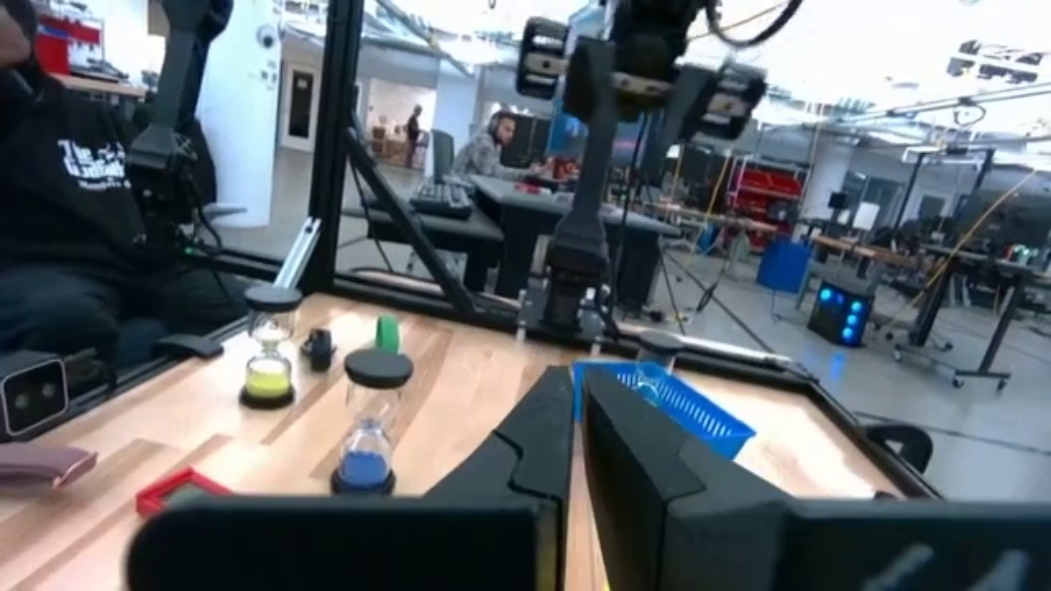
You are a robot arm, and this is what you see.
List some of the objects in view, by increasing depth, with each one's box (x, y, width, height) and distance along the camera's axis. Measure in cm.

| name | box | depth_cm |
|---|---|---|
| mauve pouch | [0, 443, 97, 46] | 31.3 |
| red square frame | [136, 468, 97, 49] | 32.2 |
| hourglass sand timer | [330, 348, 84, 148] | 34.6 |
| small black plastic part | [345, 348, 69, 41] | 35.4 |
| small black plastic part | [245, 286, 57, 28] | 43.9 |
| hourglass sand timer | [240, 286, 62, 123] | 46.3 |
| small black plastic part | [153, 333, 70, 27] | 52.3 |
| hourglass sand timer | [636, 330, 47, 75] | 54.3 |
| small black plastic part | [301, 328, 34, 45] | 55.4 |
| green plastic object | [374, 315, 27, 38] | 60.0 |
| red shelving rack | [727, 156, 76, 95] | 426.3 |
| blue bin | [757, 236, 54, 58] | 447.7 |

